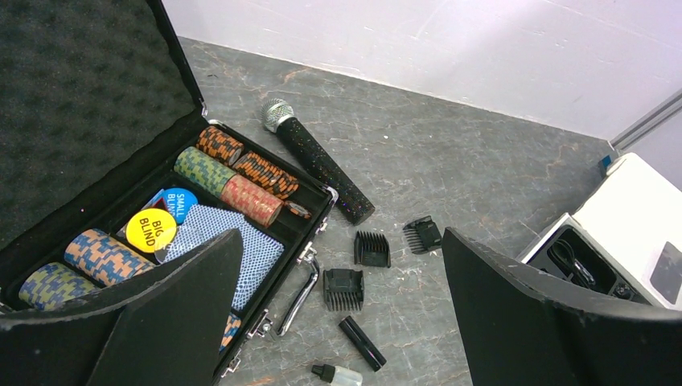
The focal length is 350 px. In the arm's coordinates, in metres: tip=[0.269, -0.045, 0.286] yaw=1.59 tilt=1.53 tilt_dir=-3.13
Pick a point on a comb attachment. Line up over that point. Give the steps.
Comb attachment: pixel (342, 281)
Going straight down, the gripper lands at: (267, 367)
Gap right in the picture ≈ 0.077 m
Gap up in the picture ≈ 0.100 m
Picture right, in the arm's axes = (cos(yaw), sin(yaw)) = (cos(1.59), sin(1.59)) = (-0.019, 1.000)
Picture up, in the arm's axes = (-sin(yaw), cos(yaw)) = (-1.000, -0.019)
Move = gap right × picture right + gap up × picture up = 0.077 × (-0.019, 1.000) + 0.100 × (-1.000, -0.019) = (-0.101, 0.075) m
Target = tip + move = (0.269, -0.045) + (-0.101, 0.075) = (0.168, 0.030) m
Length of the move = √((-0.101)² + 0.075²) = 0.126 m
Already lined up (within 0.02 m)? 0.126 ≥ 0.02, so no
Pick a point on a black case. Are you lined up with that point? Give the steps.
Black case: pixel (103, 114)
Going straight down, the gripper lands at: (267, 367)
Gap right in the picture ≈ -0.211 m
Gap up in the picture ≈ 0.212 m
Picture right, in the arm's axes = (cos(yaw), sin(yaw)) = (cos(1.59), sin(1.59)) = (-0.019, 1.000)
Picture up, in the arm's axes = (-sin(yaw), cos(yaw)) = (-1.000, -0.019)
Move = gap right × picture right + gap up × picture up = -0.211 × (-0.019, 1.000) + 0.212 × (-1.000, -0.019) = (-0.208, -0.215) m
Target = tip + move = (0.269, -0.045) + (-0.208, -0.215) = (0.061, -0.260) m
Length of the move = √((-0.208)² + (-0.215)²) = 0.299 m
Lined up (within 0.02 m)? 0.299 ≥ 0.02, so no
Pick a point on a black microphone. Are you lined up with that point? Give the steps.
Black microphone: pixel (280, 122)
Going straight down, the gripper lands at: (267, 367)
Gap right in the picture ≈ -0.029 m, after correcting for the viewing angle (in raw pixels, the point is right of the landing spot)
Gap up in the picture ≈ 0.318 m
Picture right, in the arm's axes = (cos(yaw), sin(yaw)) = (cos(1.59), sin(1.59)) = (-0.019, 1.000)
Picture up, in the arm's axes = (-sin(yaw), cos(yaw)) = (-1.000, -0.019)
Move = gap right × picture right + gap up × picture up = -0.029 × (-0.019, 1.000) + 0.318 × (-1.000, -0.019) = (-0.317, -0.035) m
Target = tip + move = (0.269, -0.045) + (-0.317, -0.035) = (-0.048, -0.080) m
Length of the move = √((-0.317)² + (-0.035)²) = 0.319 m
Lined up (within 0.02 m)? 0.319 ≥ 0.02, so no
